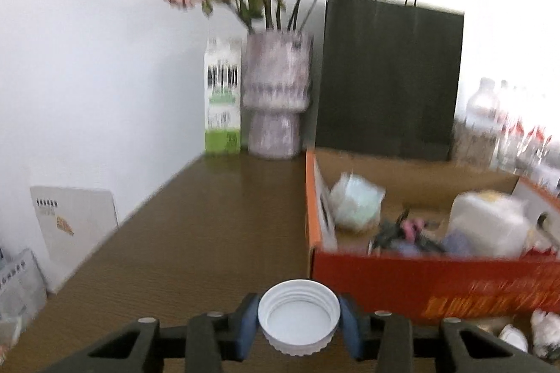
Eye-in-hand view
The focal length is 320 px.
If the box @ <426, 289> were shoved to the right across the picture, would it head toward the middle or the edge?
The edge.

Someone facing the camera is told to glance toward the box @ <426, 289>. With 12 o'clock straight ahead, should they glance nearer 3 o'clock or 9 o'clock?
9 o'clock.

